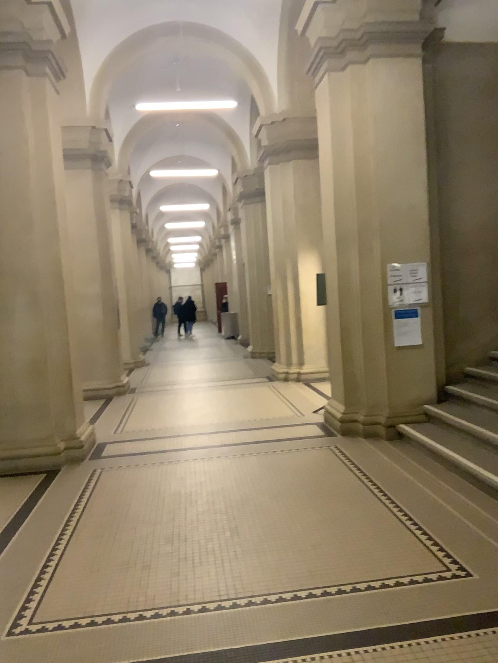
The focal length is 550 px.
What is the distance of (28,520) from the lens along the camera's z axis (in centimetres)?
407

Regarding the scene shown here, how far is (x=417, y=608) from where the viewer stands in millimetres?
2703

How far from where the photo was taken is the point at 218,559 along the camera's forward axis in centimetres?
332

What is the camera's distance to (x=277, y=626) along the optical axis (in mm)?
2629

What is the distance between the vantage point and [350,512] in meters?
3.90

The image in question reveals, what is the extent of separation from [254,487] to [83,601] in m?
1.86

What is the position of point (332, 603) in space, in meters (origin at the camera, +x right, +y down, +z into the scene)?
(0.42, 1.40, 2.78)

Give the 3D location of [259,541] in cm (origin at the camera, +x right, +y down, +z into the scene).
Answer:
(7, 139, 354)

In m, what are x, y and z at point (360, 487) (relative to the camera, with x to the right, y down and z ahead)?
(0.89, 1.29, 4.40)

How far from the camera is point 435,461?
4.80m

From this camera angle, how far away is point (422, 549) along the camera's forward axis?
3.30 m

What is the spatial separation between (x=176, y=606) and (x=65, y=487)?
2.29 m

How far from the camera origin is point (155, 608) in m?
2.84

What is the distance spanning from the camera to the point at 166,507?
13.8ft
